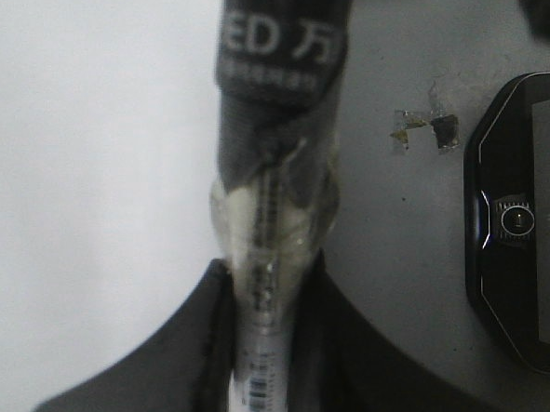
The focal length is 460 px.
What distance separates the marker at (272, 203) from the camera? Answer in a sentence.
Seen from the camera, the marker at (272, 203) lies at a depth of 85 mm.
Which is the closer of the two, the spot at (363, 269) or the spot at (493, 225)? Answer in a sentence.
Between the spot at (363, 269) and the spot at (493, 225), the one closer to the camera is the spot at (493, 225).
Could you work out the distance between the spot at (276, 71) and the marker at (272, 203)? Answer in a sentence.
Going straight from the spot at (276, 71) to the marker at (272, 203) covers 26 mm.
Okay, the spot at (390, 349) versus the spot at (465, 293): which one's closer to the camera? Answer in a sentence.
Between the spot at (390, 349) and the spot at (465, 293), the one closer to the camera is the spot at (390, 349).
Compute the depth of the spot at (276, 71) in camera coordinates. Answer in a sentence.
The camera depth at the spot at (276, 71) is 69 mm.
